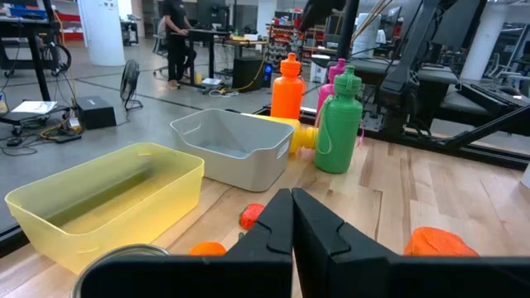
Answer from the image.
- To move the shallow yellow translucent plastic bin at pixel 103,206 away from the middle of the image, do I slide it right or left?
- Left.
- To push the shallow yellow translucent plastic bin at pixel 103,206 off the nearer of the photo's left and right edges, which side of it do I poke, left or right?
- Right.
